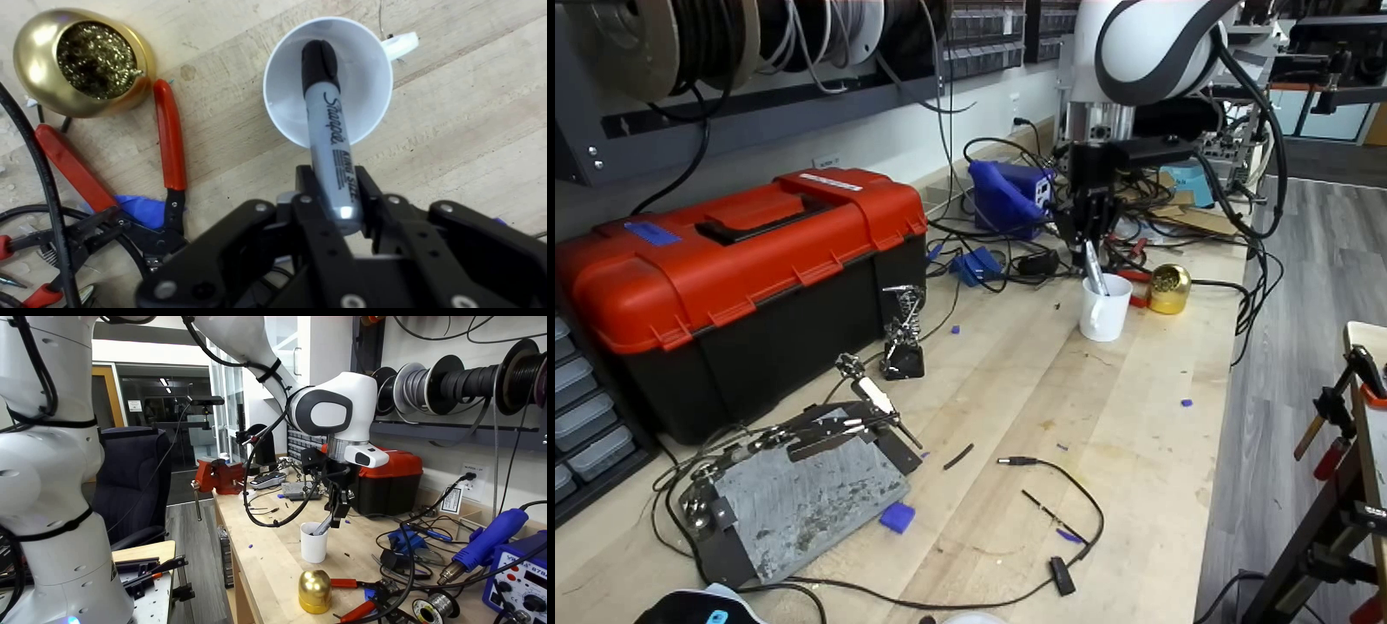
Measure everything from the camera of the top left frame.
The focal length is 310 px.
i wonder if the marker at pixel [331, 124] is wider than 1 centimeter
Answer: Yes
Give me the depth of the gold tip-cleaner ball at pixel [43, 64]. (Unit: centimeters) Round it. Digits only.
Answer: 17
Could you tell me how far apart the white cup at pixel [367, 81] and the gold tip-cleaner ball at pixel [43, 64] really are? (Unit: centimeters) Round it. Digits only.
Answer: 19
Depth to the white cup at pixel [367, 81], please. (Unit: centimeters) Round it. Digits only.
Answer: 19
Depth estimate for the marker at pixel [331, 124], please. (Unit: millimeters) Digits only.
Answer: 169
